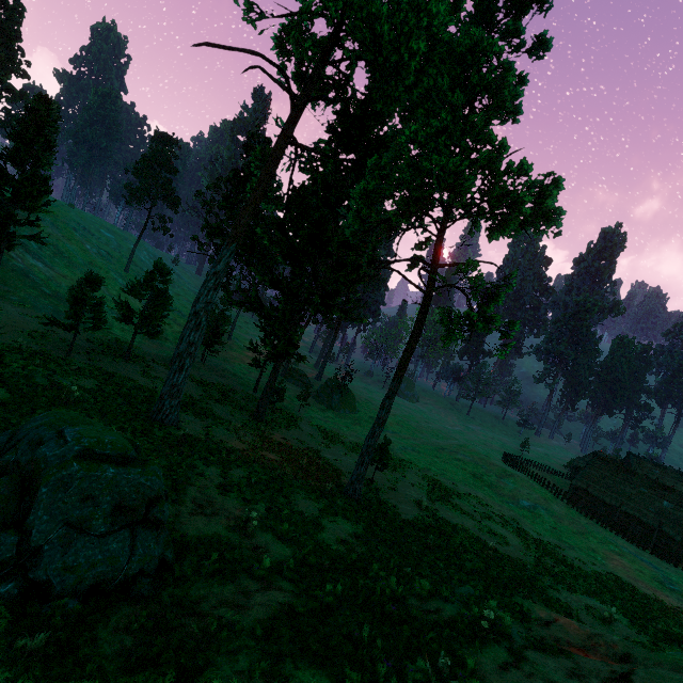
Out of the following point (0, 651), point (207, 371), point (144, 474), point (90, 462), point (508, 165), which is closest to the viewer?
point (0, 651)

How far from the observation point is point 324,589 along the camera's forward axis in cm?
875

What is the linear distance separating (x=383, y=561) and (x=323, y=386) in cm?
4062

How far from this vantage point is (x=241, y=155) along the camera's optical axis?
107ft

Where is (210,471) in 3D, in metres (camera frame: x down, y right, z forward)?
(5.72, -5.77, 15.08)

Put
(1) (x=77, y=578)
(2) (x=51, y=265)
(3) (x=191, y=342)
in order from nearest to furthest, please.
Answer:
(1) (x=77, y=578)
(3) (x=191, y=342)
(2) (x=51, y=265)

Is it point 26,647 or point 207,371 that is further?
point 207,371

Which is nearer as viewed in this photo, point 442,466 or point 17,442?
point 17,442

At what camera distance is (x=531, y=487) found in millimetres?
40688

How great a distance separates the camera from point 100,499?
23.1 feet

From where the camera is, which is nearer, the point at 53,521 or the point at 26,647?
the point at 26,647

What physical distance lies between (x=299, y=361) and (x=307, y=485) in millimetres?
11544

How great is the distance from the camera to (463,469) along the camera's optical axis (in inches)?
1652

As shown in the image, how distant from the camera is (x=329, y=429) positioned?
38.4m

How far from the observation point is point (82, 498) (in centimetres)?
684

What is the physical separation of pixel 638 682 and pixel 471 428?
6966 cm

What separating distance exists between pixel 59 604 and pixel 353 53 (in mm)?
21740

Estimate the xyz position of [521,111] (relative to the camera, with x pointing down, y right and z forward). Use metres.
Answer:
(-13.56, 10.61, 20.14)

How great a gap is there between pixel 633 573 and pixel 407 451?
2162cm

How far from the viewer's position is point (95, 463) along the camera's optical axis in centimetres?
715

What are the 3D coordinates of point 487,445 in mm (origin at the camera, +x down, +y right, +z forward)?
(19595, 27433, 64312)

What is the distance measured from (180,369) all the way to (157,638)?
14593mm

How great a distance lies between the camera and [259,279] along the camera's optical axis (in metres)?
30.2
